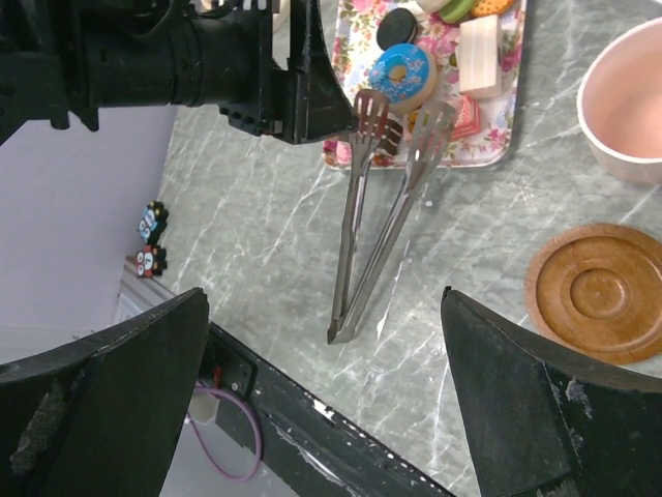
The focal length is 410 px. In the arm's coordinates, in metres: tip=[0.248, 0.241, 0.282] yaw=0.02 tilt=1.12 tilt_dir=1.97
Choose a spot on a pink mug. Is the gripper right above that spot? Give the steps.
Pink mug: pixel (631, 98)
Going straight down, the gripper lands at: (521, 294)
Offset right in the picture ~ 0.091 m
Offset up in the picture ~ 0.146 m
Picture right, in the arm's axes = (cos(yaw), sin(yaw)) = (cos(0.02), sin(0.02)) = (1.000, 0.020)
Picture up, in the arm's axes = (-sin(yaw), cos(yaw)) = (-0.020, 1.000)
Move = offset right * picture right + offset up * picture up = 0.091 * (1.000, 0.020) + 0.146 * (-0.020, 1.000) = (0.088, 0.148) m
Goal = tip + move = (0.248, 0.241) + (0.088, 0.148) = (0.336, 0.389) m
Distance to move = sqrt(0.088**2 + 0.148**2) = 0.172 m
Lined up (within 0.02 m)? 0.172 >= 0.02, so no
